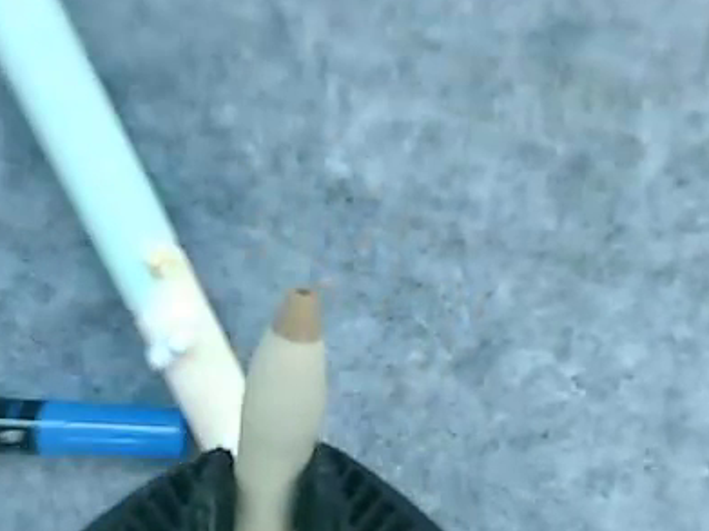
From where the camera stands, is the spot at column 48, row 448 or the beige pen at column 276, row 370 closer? Pretty sure it's the beige pen at column 276, row 370.
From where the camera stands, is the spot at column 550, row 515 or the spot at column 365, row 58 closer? Pretty sure it's the spot at column 365, row 58.
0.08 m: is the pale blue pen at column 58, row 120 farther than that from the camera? Yep.
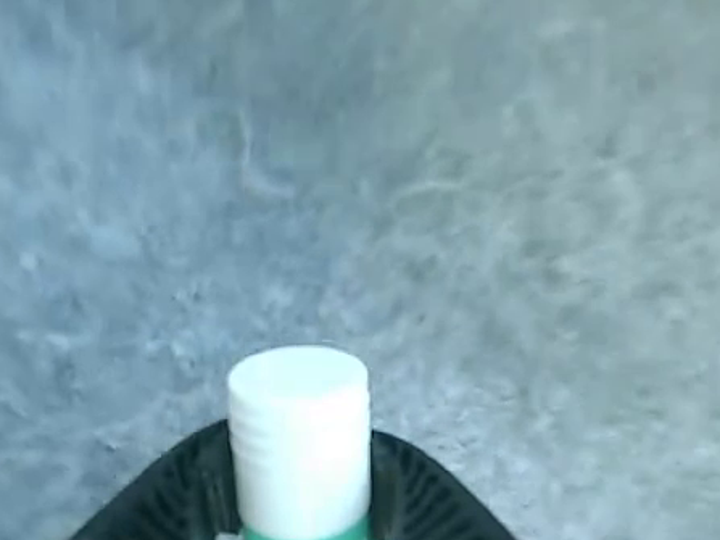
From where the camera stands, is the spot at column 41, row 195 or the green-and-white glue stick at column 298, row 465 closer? Pretty sure it's the green-and-white glue stick at column 298, row 465.
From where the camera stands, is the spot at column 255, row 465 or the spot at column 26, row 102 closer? Pretty sure it's the spot at column 255, row 465.
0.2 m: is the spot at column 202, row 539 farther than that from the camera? Nope.
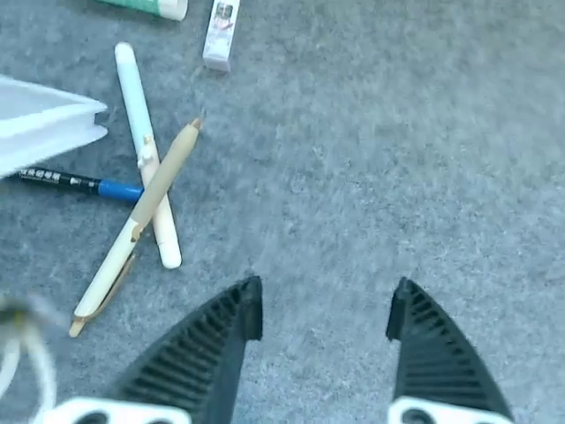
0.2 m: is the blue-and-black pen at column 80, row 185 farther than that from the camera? Yep.
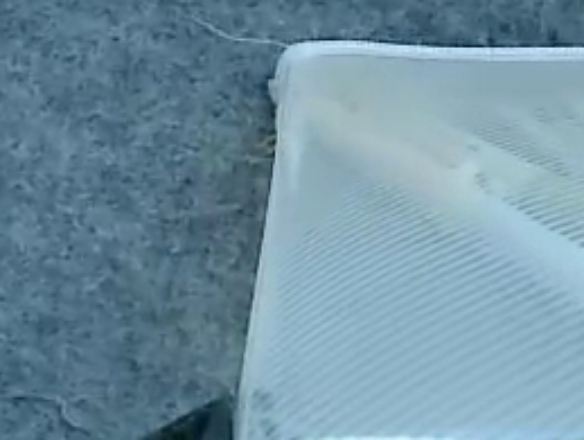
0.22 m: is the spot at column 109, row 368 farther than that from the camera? Yep.
